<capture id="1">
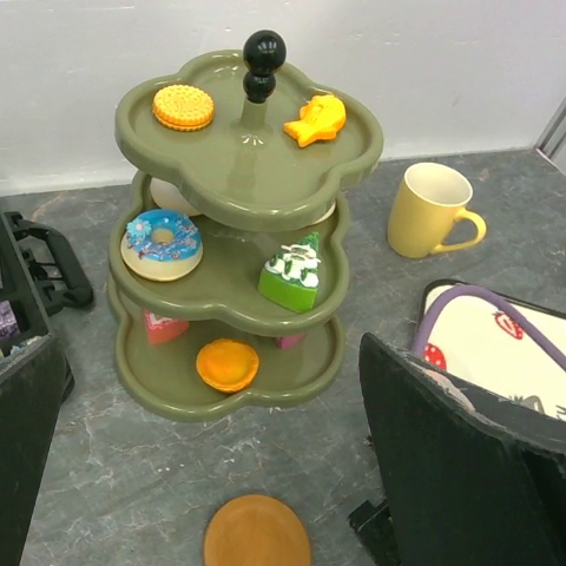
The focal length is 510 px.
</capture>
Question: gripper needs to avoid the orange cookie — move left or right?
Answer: right

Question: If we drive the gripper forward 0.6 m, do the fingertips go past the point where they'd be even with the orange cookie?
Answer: Yes.

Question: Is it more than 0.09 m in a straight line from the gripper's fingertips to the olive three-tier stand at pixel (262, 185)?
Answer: Yes.

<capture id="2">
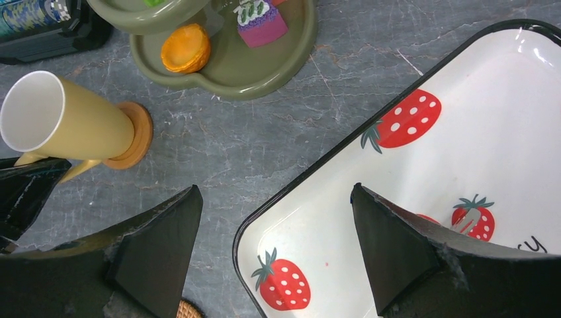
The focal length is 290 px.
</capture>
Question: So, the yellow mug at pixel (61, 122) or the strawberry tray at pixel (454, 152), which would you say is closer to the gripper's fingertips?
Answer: strawberry tray

